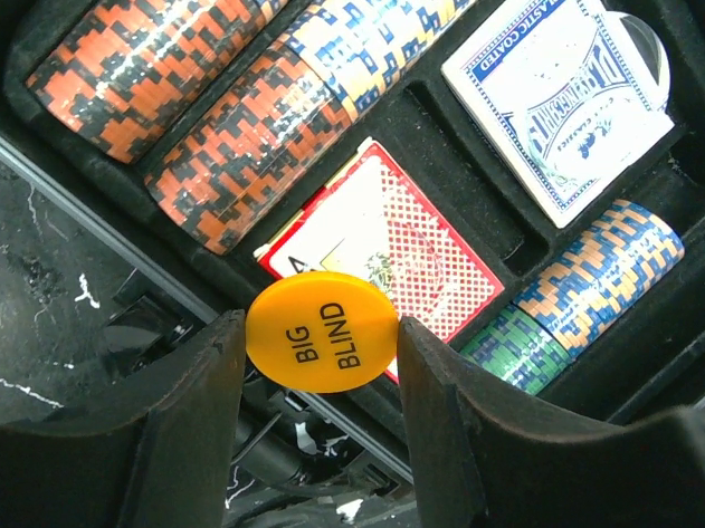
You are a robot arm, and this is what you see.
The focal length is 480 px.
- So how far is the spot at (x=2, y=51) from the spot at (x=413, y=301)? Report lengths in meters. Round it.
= 0.17
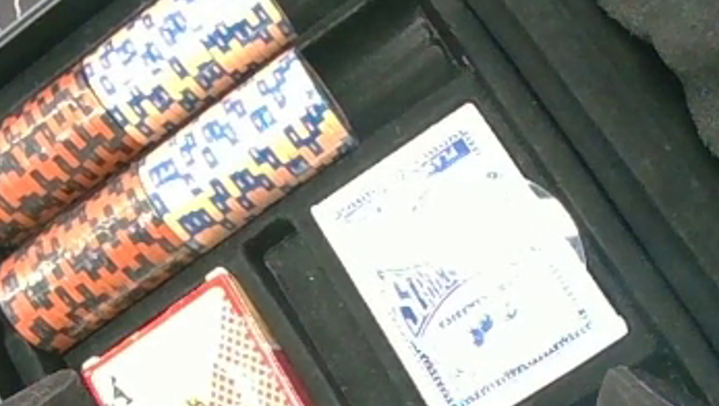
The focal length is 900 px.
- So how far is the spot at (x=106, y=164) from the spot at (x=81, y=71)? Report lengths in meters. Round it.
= 0.03
